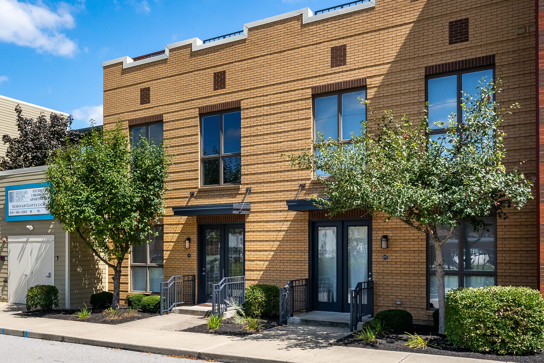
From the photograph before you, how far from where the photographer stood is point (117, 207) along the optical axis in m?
14.3

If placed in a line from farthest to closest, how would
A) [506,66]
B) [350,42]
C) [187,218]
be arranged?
[187,218] > [350,42] > [506,66]

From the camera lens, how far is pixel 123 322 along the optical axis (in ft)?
45.8

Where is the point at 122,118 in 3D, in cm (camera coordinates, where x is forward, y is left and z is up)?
(1812, 543, 231)

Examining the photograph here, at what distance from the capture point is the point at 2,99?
97.4ft

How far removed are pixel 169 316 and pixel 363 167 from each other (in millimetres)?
7863

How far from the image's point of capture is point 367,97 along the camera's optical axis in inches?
520

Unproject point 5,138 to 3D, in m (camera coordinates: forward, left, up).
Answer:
(22.72, 12.16, 1.94)

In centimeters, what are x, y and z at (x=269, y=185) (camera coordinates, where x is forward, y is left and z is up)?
(1460, 6, -13)

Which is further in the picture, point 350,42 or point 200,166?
point 200,166

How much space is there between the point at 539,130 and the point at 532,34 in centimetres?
272

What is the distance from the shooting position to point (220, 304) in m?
13.5

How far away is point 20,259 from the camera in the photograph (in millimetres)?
18044

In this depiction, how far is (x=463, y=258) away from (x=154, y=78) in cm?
1168

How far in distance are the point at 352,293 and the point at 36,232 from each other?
12.1m

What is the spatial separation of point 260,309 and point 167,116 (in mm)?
7523

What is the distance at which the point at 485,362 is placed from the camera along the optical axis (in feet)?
28.1

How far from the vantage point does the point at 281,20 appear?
48.5 ft

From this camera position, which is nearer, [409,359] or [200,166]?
[409,359]

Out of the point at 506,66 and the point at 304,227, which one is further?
the point at 304,227

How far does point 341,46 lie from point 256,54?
2839 mm

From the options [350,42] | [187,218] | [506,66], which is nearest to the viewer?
[506,66]

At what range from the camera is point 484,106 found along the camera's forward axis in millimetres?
9885
